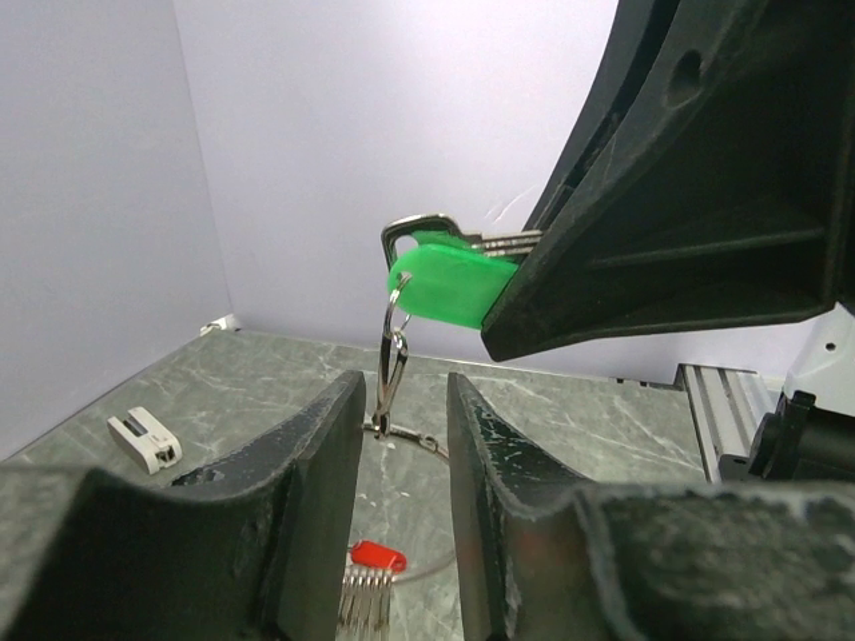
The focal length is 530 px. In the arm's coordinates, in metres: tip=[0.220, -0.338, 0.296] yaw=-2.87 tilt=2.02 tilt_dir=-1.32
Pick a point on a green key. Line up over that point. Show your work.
Green key: pixel (448, 283)
Spot straight below the gripper: (430, 390)
Gap right in the picture ~ 0.006 m
Gap up in the picture ~ -0.005 m (as if seen from straight overhead; perspective puts the point's pixel above the landing spot)
Picture right, in the arm's axes = (cos(yaw), sin(yaw)) = (cos(-2.87), sin(-2.87)) = (-0.963, -0.268)
Picture up, in the arm's axes = (-sin(yaw), cos(yaw)) = (0.268, -0.963)
Move = gap right * picture right + gap up * picture up = 0.006 * (-0.963, -0.268) + (-0.005) * (0.268, -0.963) = (-0.007, 0.003) m
Target = tip + move = (0.220, -0.338) + (-0.007, 0.003) = (0.213, -0.335) m
Length of the move = sqrt((-0.007)**2 + 0.003**2) = 0.008 m
Lined up to begin with (within 0.02 m)? 0.008 < 0.02, so yes
